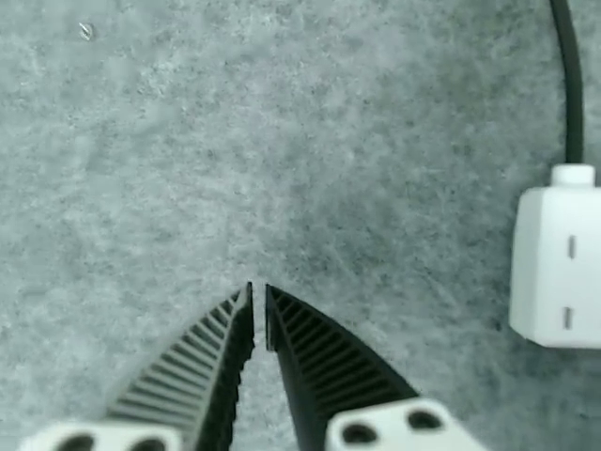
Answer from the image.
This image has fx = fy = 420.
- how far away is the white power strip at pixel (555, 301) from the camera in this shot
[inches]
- 5.0 inches
